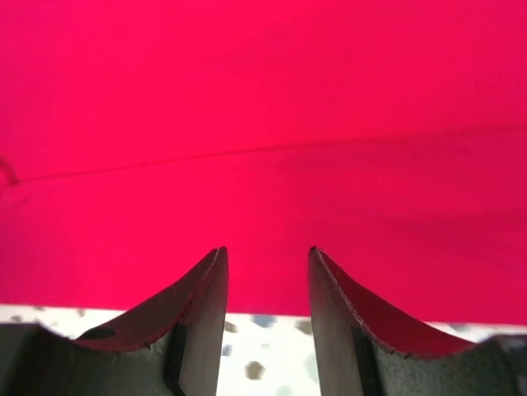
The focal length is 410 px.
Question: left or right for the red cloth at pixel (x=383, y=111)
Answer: Right.

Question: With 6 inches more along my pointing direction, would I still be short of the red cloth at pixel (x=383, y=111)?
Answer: No.

